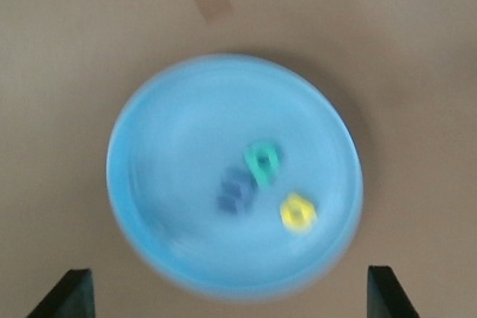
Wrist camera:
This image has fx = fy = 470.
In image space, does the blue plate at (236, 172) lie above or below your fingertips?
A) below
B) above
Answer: B)
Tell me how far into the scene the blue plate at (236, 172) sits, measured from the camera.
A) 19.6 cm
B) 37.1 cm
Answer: B)
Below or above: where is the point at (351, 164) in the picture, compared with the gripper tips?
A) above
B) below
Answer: A)
